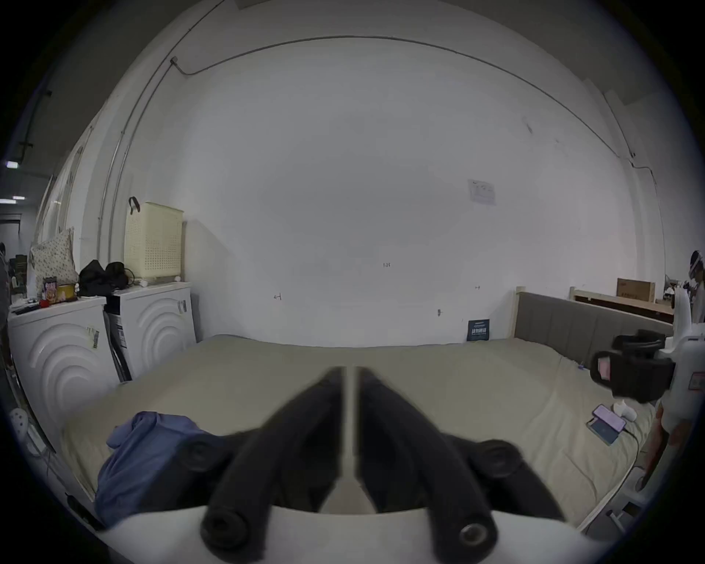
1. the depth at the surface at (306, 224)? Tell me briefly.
116.7 cm, roughly.
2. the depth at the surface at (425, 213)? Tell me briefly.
116.0 cm, roughly.
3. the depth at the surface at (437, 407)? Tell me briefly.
57.1 cm, roughly.
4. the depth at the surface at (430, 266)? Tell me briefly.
118.2 cm, roughly.
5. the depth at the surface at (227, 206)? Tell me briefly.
115.6 cm, roughly.
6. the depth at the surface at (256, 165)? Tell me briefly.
113.5 cm, roughly.
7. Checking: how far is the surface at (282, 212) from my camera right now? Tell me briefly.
116.1 cm or so.
